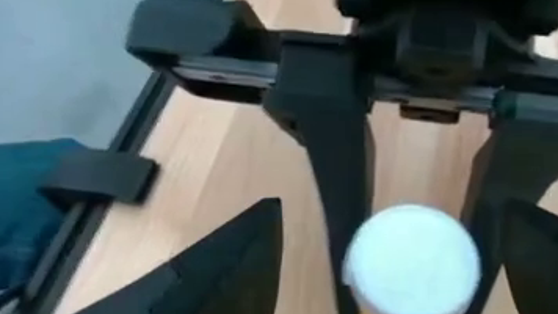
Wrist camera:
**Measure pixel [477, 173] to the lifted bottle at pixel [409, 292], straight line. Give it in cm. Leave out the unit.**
6.3

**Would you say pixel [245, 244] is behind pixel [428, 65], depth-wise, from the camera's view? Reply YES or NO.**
NO.

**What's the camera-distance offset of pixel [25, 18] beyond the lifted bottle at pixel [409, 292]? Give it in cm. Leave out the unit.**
171.2

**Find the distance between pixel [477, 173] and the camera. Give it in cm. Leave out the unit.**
14.4

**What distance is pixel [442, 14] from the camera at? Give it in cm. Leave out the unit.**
11.9

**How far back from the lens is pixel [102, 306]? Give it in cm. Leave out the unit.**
6.6

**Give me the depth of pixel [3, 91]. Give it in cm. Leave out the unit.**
159.6

